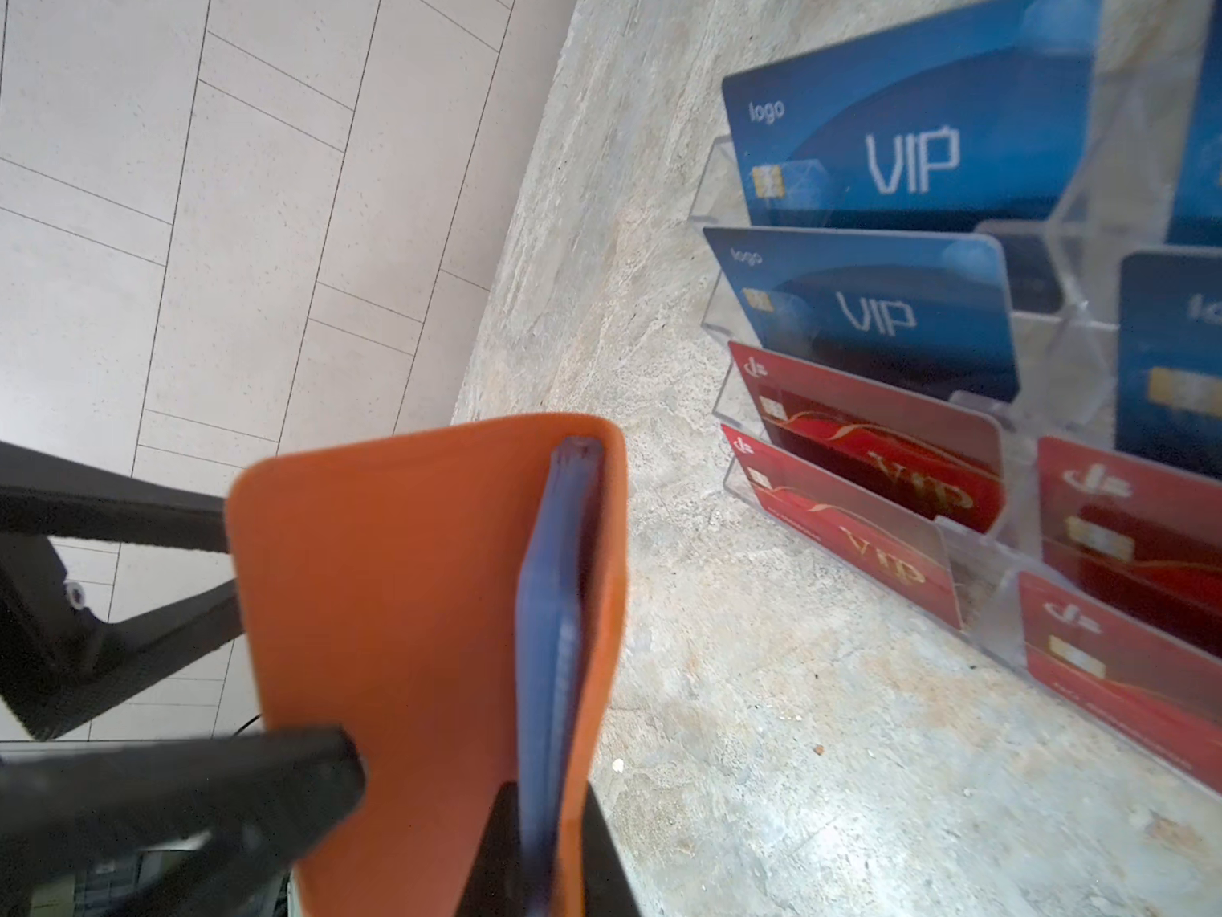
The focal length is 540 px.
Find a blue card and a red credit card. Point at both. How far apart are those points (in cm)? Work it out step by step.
Blue card: pixel (923, 126), depth ~ 11.3 cm
Red credit card: pixel (875, 534), depth ~ 17.0 cm
Offset across the image ~ 8.7 cm
Depth offset = 17.0 - 11.3 = 5.7 cm
Straight-line distance = sqrt(offset across the image**2 + depth offset**2) = sqrt(8.7**2 + 5.7**2) = 10.4 cm
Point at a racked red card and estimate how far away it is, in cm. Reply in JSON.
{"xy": [1116, 654], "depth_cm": 11.7}
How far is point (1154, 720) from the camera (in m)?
0.121
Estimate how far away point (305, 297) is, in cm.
58.9
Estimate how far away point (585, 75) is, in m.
0.486
